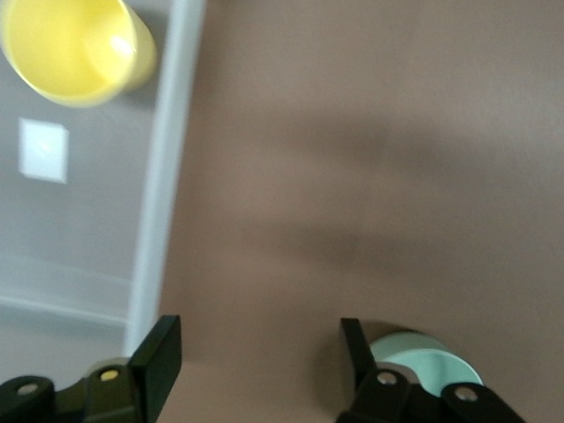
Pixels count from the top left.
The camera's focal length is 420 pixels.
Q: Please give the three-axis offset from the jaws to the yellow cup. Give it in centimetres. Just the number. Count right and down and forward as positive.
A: [-14.5, -16.2, 15.1]
